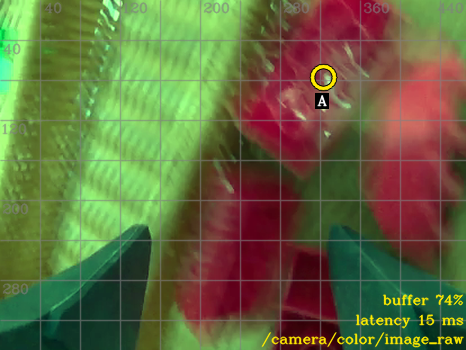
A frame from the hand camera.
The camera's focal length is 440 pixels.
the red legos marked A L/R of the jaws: right
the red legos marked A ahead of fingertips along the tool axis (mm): 41
